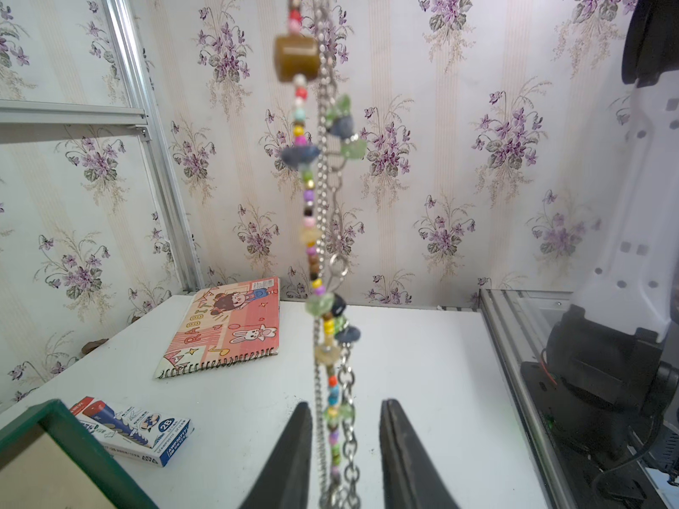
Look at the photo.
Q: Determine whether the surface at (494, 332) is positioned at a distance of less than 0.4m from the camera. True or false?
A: false
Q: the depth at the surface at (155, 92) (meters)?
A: The surface at (155, 92) has a depth from the camera of 0.65m.
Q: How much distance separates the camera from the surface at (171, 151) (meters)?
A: In camera coordinates, the surface at (171, 151) has a depth of 0.69m.
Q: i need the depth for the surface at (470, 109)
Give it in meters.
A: The surface at (470, 109) sits 0.52m from the camera.
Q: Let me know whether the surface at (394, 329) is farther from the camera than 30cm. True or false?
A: true
